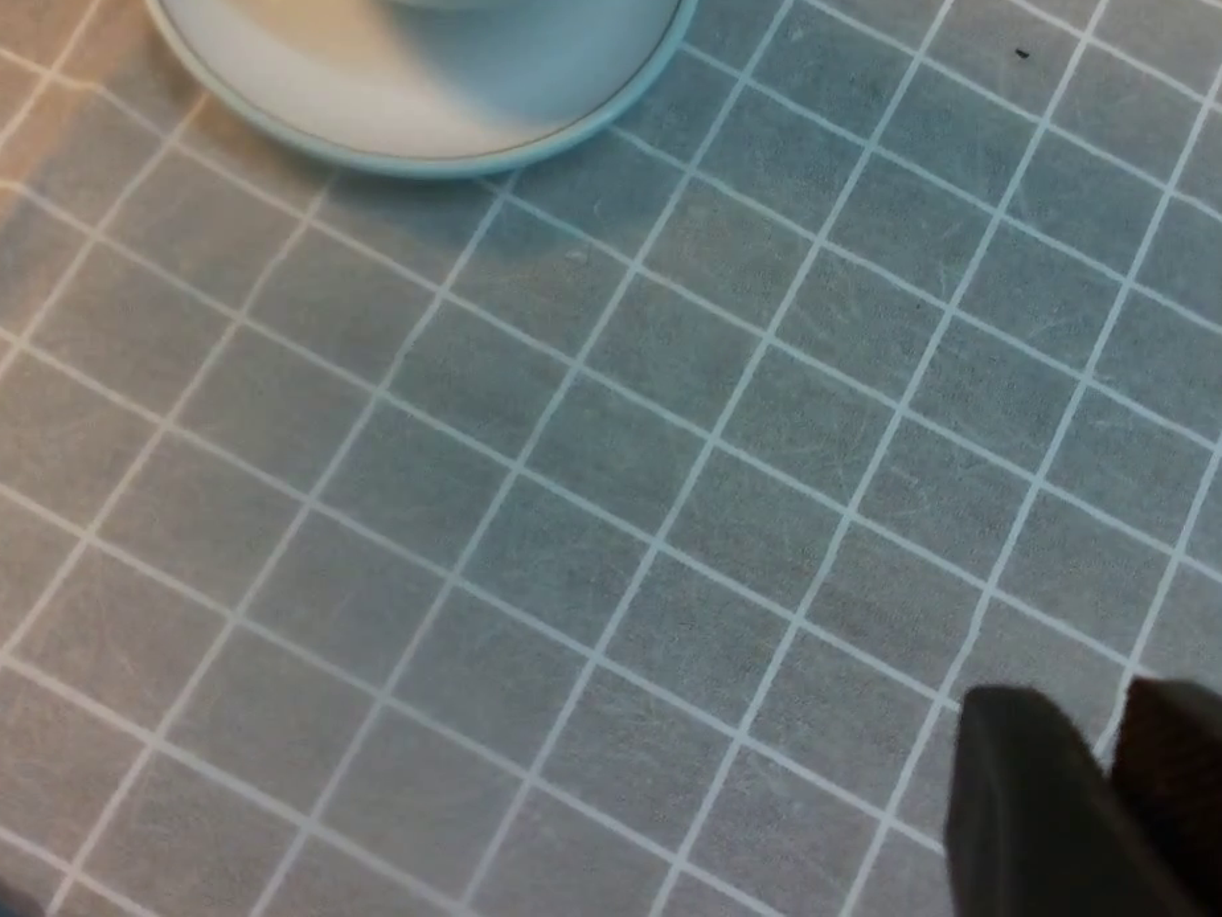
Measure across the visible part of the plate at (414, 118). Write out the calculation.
True span ≈ 14.5 cm
Edges: (187, 71), (661, 71)
Apparent span = 661 − 187 = 474 px
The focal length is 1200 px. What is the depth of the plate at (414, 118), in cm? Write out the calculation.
Distance from the camera = focal length × true span ÷ apparent span = 1200 × 14.5 ÷ 474 = 36.7 cm
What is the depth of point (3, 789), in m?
0.328
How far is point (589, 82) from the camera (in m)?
0.384
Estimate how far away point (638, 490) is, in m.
0.371
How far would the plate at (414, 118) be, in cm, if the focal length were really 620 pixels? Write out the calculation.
Distance from the camera = focal length × true span ÷ apparent span = 620 × 14.5 ÷ 474 = 19.0 cm
